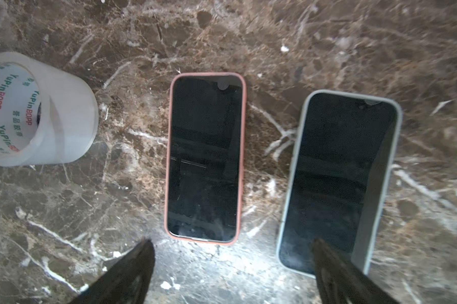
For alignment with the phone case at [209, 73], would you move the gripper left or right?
left
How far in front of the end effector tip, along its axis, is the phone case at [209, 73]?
11.4 cm
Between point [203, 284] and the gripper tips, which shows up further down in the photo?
point [203, 284]
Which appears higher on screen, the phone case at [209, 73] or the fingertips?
the phone case at [209, 73]
